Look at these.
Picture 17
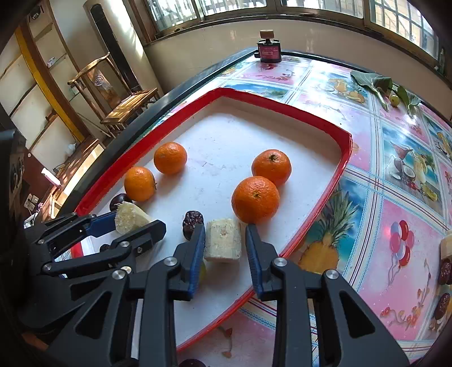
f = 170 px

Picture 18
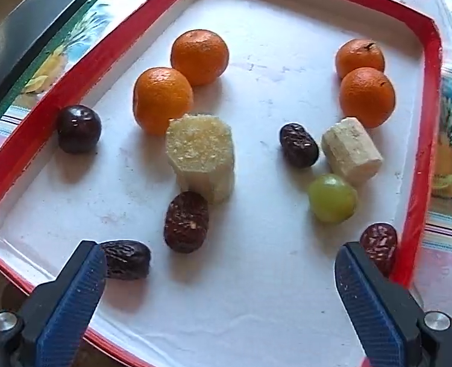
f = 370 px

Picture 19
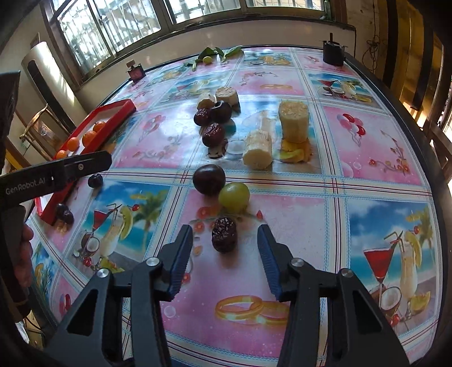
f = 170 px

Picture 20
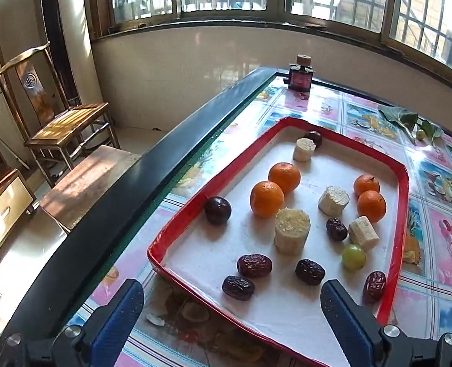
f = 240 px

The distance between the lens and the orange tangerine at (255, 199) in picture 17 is 111mm.
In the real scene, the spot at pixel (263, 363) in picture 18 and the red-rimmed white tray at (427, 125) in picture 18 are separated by 155mm, point to point.
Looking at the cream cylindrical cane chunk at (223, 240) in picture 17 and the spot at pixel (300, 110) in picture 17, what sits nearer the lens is the cream cylindrical cane chunk at (223, 240) in picture 17.
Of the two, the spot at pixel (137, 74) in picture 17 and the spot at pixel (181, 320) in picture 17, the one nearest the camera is the spot at pixel (181, 320) in picture 17.
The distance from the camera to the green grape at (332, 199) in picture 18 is 165mm.
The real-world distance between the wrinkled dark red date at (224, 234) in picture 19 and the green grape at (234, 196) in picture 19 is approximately 27mm.
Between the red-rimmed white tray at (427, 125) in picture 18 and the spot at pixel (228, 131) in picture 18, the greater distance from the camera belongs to the red-rimmed white tray at (427, 125) in picture 18.
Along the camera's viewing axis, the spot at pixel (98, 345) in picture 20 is 56mm out.
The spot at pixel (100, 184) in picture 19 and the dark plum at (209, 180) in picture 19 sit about 164mm from each other.
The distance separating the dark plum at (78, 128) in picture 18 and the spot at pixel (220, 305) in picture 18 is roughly 110mm.
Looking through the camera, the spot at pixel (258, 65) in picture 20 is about 1199mm away.
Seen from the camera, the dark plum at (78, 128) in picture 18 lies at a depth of 177mm.
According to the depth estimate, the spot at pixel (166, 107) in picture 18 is 178mm from the camera.
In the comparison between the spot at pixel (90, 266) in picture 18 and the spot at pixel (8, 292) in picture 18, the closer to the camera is the spot at pixel (90, 266) in picture 18.
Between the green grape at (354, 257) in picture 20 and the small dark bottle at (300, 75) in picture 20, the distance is 438mm.
